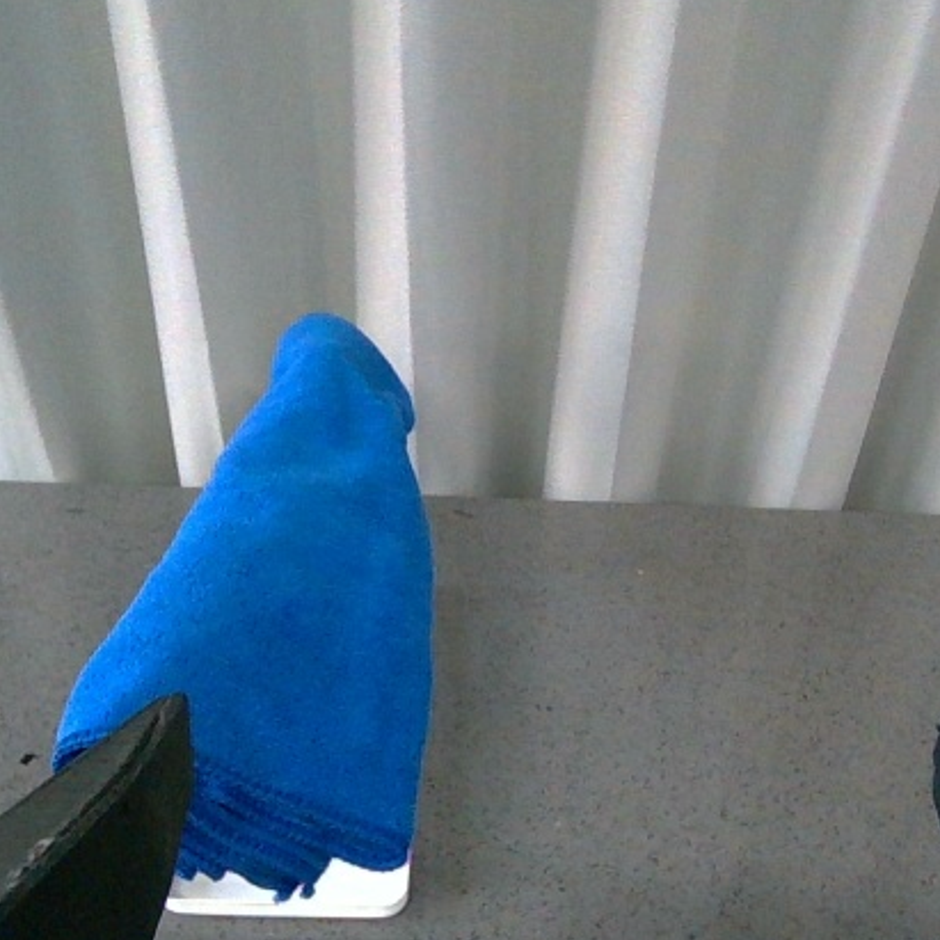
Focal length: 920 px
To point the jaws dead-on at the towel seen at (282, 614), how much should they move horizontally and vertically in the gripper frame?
75 mm left and 112 mm down

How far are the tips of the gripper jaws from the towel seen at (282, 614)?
230 mm

